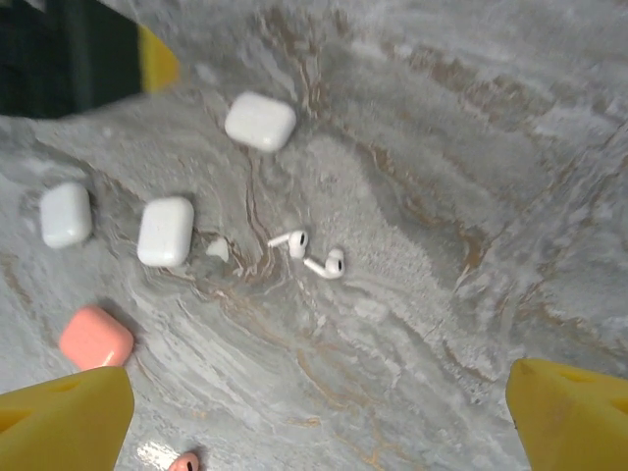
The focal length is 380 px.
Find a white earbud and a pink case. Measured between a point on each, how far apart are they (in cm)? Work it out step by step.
White earbud: pixel (332, 270), depth: about 28.0 cm
Pink case: pixel (94, 340), depth: about 29.7 cm
Gap in the image plane: about 19.3 cm
Depth gap = 29.7 - 28.0 = 1.7 cm
Total distance = sqrt(gap in the image plane^2 + depth gap^2) = sqrt(19.3^2 + 1.7^2) = 19.4 cm
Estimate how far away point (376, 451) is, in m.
0.256
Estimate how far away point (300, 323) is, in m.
0.289
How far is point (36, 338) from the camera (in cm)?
33.2
